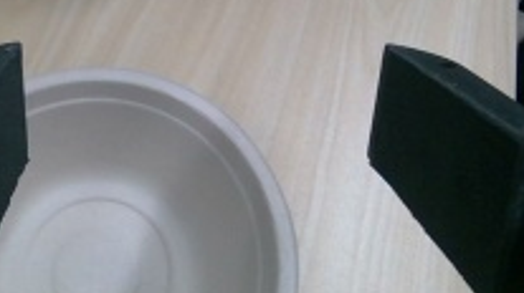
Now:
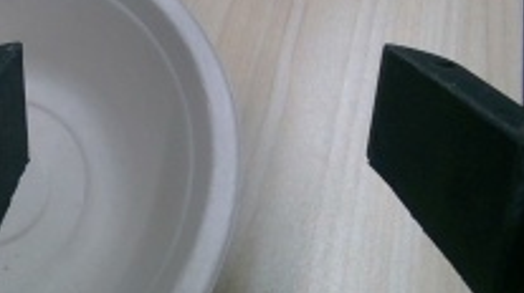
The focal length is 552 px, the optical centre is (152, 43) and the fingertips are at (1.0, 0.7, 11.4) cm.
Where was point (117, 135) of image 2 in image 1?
[192, 232]
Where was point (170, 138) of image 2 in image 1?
[240, 241]
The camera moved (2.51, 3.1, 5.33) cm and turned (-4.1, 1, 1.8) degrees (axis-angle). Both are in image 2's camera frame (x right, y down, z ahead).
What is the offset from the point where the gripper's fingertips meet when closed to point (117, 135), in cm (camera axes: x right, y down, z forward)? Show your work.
Same point in image 1: (192, 232)
Lens distortion: small
With the camera's turn undone = (192, 232) rotated by (4.1, -1, -1.8) degrees = (187, 188)
Disparity in x = 187 - 117 = 70 px
Pixels from centre = 187 - 152 = 35 px
Depth = (focal length * move right - pixels from centre * move ahead) / disparity = (552 * 2.51 - 35 * 5.33) / 70 = (1385.52 - 186.55) / 70 = 1198.97 / 70 = 17.1 cm
Right of the camera = (x - centre x) * depth / focal length = (117 - 152) * 17.1 / 552 = -1.1 cm
Down from the camera = (y - centre y) * depth / focal length = (135 - 43) * 17.1 / 552 = 2.9 cm
From the fingertips = (right, down, depth) - fingertips = (-1.1, 2.9, 17.1) - (1.0, 0.7, 11.4) = (-2.1, 2.2, 5.7) cm
Between the fingers? no
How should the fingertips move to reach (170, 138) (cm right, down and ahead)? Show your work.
Same point in image 1: (240, 241)
Lens distortion: small
With the camera's turn undone = (240, 241) rotated by (4.1, -1, -1.8) degrees = (234, 194)
Disparity in x = 234 - 170 = 64 px
Pixels from centre = 234 - 152 = 82 px
Depth = (focal length * move right - pixels from centre * move ahead) / disparity = (552 * 2.51 - 82 * 5.33) / 64 = (1385.52 - 437.06) / 64 = 948.46 / 64 = 14.8 cm
Right of the camera = (x - centre x) * depth / focal length = (170 - 152) * 14.8 / 552 = 0.5 cm
Down from the camera = (y - centre y) * depth / focal length = (138 - 43) * 14.8 / 552 = 2.5 cm
From the fingertips = (right, down, depth) - fingertips = (0.5, 2.5, 14.8) - (1.0, 0.7, 11.4) = (-0.5, 1.8, 3.4) cm
Between the fingers? no
